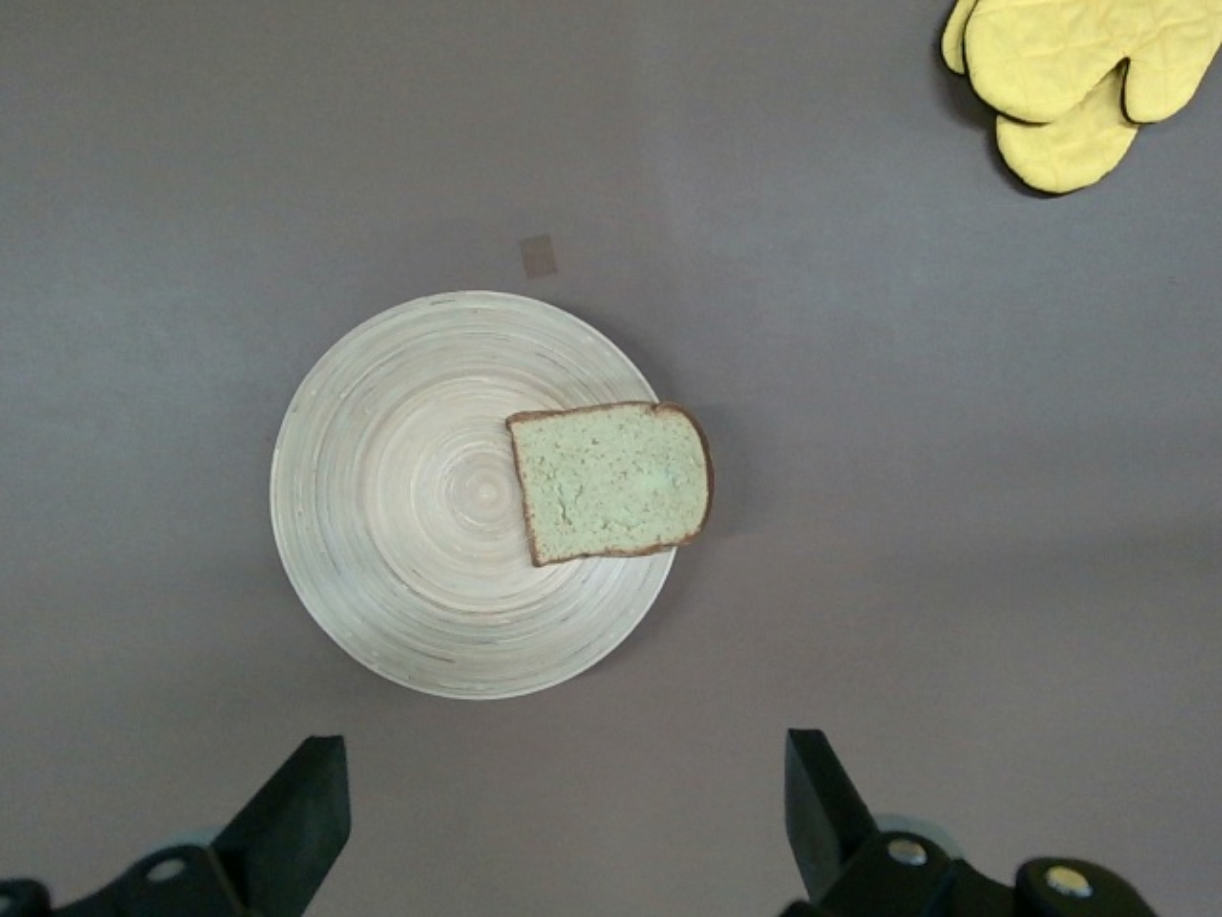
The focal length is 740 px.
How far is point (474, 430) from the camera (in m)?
0.57
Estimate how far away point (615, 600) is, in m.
0.56
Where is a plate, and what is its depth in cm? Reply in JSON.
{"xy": [382, 497], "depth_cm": 57.0}
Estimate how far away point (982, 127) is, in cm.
54.5
